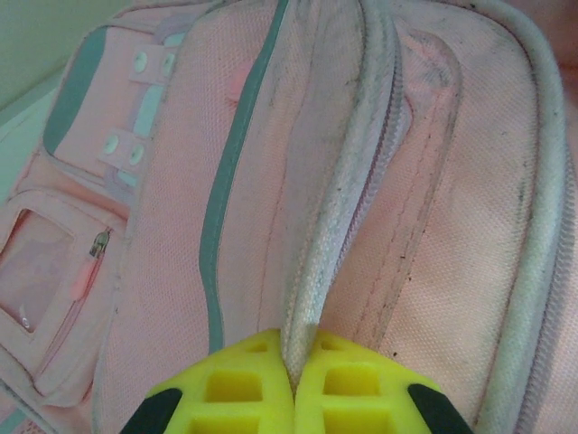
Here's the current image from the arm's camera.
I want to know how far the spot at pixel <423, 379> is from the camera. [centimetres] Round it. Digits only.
7
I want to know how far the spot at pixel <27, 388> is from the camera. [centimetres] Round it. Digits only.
22
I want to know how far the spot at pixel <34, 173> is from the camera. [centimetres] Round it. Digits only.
27
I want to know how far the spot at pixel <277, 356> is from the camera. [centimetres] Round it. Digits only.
7
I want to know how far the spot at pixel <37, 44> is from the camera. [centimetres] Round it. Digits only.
36
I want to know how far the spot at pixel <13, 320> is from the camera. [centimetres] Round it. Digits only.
24
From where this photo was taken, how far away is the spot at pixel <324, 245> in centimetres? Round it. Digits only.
8
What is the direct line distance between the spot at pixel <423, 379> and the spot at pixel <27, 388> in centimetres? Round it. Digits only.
26
